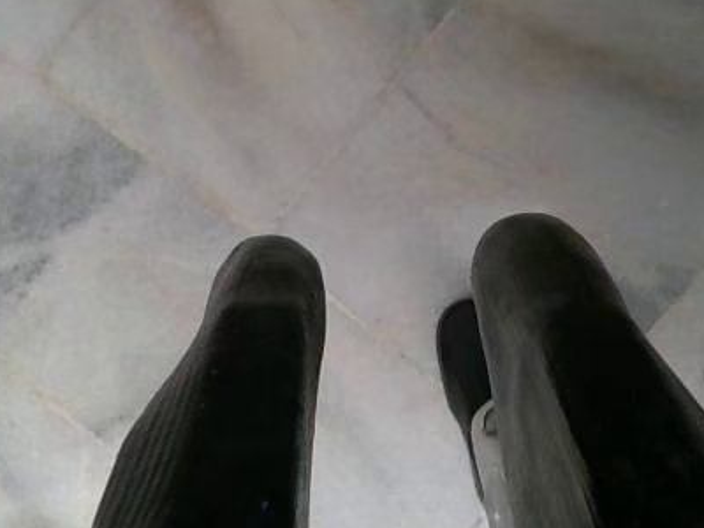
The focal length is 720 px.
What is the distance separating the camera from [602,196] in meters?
0.639

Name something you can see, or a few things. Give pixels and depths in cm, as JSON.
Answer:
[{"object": "pale tiled floor", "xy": [134, 74], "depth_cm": 67.4}]

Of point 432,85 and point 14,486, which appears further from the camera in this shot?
point 14,486

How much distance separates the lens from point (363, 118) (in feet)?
2.149

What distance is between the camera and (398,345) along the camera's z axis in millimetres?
663

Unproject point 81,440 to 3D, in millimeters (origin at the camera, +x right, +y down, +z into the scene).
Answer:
(-261, 171, 700)

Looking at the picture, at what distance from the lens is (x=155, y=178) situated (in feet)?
2.220

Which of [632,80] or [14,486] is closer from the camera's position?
[632,80]

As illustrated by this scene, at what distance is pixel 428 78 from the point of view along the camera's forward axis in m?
0.648

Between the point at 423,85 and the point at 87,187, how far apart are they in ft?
1.093

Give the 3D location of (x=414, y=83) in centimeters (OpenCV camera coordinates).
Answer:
(5.7, -16.4, 64.9)

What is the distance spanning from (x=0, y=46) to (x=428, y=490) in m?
0.588

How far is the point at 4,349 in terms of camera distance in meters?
0.703

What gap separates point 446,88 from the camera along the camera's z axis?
0.647 m

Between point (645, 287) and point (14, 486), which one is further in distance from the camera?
point (14, 486)

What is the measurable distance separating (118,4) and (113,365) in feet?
1.133

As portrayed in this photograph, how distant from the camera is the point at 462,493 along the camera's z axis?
0.664 m

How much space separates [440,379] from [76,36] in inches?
18.64
